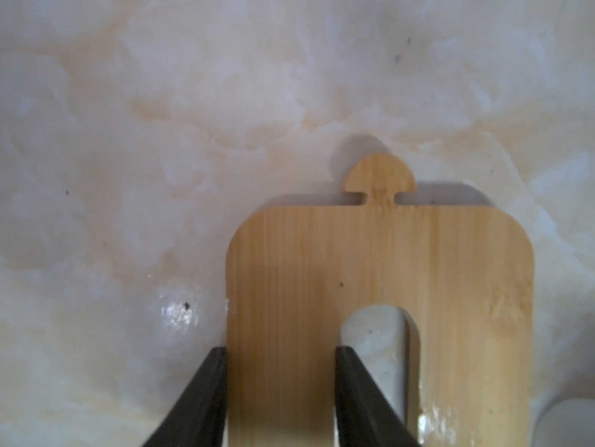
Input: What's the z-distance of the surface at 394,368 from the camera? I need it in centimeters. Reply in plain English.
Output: The surface at 394,368 is at a depth of 10.1 centimeters.
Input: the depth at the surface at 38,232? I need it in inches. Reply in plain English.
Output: From the viewpoint of this photo, the surface at 38,232 is 3.5 inches away.
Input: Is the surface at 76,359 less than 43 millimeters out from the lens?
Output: No
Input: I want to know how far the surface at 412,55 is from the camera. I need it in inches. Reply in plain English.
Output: The range from the camera to the surface at 412,55 is 3.9 inches.
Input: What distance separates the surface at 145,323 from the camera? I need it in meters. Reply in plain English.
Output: The depth of the surface at 145,323 is 0.094 meters.
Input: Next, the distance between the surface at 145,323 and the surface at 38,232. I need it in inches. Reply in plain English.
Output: The straight-line distance between the surface at 145,323 and the surface at 38,232 is 2.0 inches.
